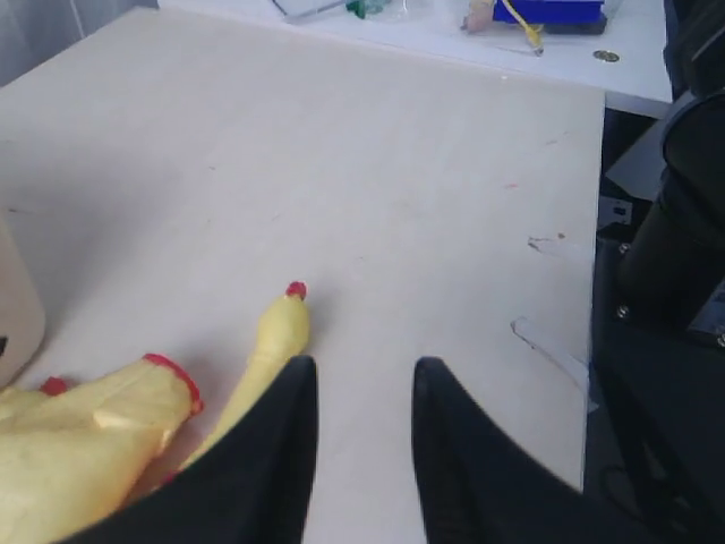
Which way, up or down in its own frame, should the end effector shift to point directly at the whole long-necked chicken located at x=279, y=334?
Down
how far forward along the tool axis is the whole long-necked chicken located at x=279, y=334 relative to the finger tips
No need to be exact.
23 cm
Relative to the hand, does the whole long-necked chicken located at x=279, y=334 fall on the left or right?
Left
